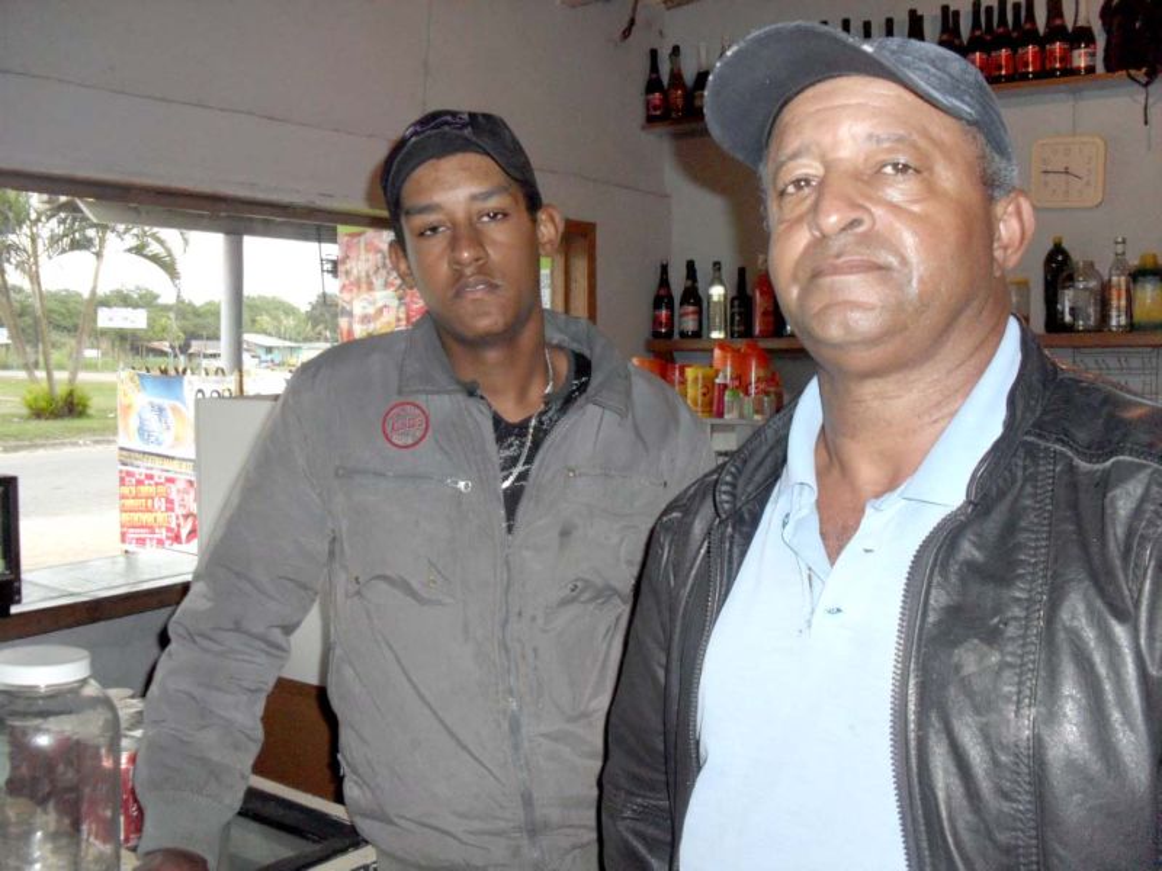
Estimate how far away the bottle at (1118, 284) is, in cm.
366.0
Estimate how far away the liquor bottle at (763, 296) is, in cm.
428.0
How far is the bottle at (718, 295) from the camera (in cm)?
438.0
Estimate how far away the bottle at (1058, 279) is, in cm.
375.0
